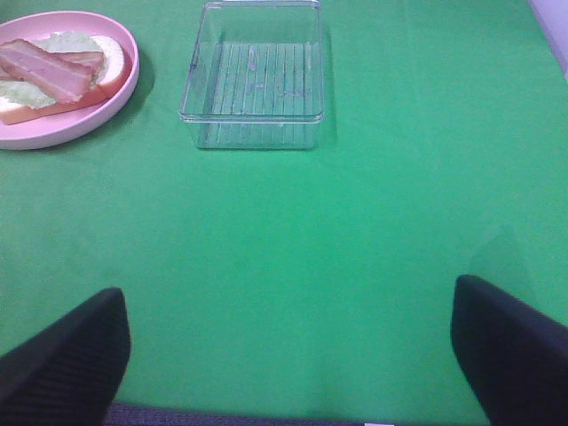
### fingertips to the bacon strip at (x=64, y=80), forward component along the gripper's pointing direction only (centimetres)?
About 37.9 centimetres

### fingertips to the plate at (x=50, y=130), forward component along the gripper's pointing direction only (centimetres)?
About 32.4 centimetres

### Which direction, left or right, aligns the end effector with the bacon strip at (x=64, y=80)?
Left

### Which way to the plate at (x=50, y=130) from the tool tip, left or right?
Left

